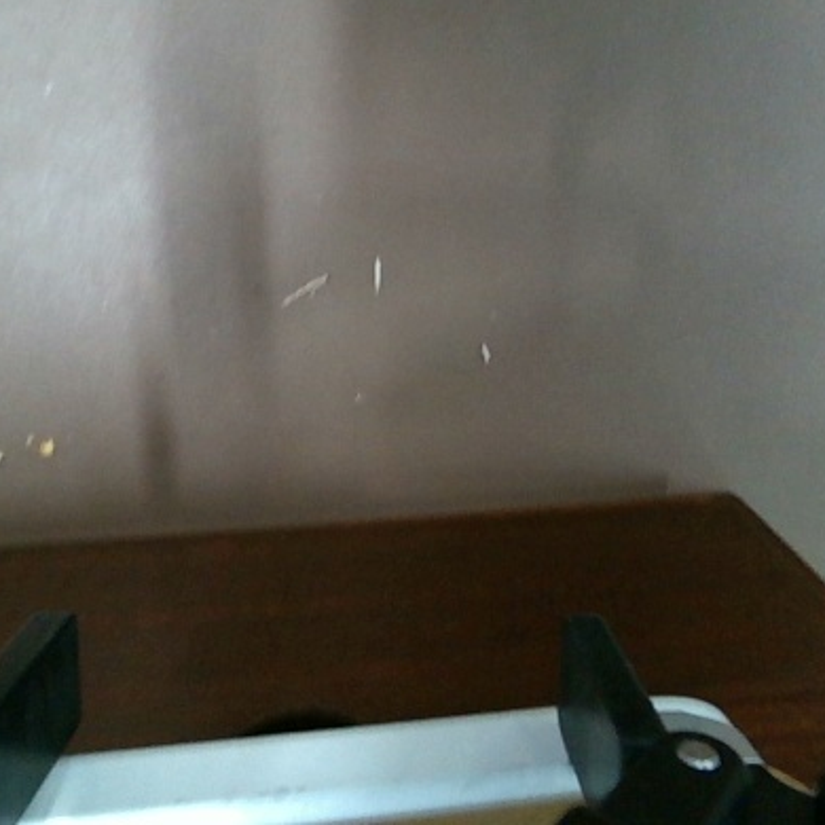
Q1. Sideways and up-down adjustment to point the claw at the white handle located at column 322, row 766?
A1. 0.001 m to the right and 0.015 m down

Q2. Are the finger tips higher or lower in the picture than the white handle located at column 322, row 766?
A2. higher

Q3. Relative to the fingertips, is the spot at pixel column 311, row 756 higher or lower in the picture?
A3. lower

